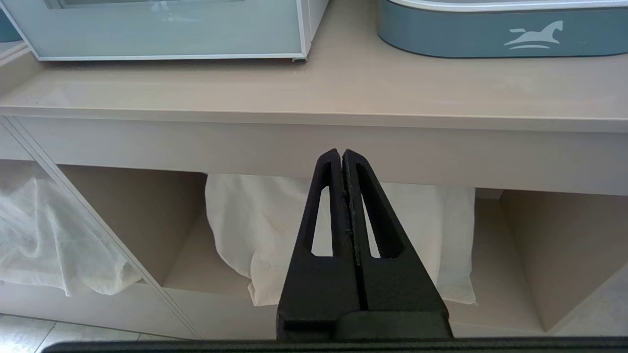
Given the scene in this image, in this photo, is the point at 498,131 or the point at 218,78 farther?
the point at 218,78

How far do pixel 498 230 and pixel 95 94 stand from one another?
0.835m

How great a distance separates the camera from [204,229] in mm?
828

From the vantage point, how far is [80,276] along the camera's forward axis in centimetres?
75.4

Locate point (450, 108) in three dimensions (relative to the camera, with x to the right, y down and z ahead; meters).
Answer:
(0.133, -0.066, 0.305)

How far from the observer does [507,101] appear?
0.308 m

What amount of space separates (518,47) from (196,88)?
373 millimetres

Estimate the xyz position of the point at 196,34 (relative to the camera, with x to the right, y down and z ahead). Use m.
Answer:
(-0.137, -0.168, 0.371)

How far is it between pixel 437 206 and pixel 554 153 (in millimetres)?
216

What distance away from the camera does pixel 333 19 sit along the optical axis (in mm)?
484

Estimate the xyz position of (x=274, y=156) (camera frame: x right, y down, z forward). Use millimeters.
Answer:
(-45, -24, 367)

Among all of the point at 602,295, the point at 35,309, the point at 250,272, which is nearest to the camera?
the point at 602,295

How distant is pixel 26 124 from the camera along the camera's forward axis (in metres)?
0.398

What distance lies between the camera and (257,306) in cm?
71.9

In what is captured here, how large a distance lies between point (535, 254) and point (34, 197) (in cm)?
109.9

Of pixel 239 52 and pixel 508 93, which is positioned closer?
pixel 508 93

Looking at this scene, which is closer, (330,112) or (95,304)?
(330,112)

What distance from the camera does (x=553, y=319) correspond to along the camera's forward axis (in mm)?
586

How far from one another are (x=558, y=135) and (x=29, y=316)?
1.540 meters

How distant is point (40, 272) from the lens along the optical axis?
2.555ft

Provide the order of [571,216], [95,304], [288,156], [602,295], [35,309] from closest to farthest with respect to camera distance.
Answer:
[288,156], [602,295], [571,216], [95,304], [35,309]

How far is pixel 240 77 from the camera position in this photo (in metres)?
0.377

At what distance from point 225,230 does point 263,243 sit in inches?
3.21
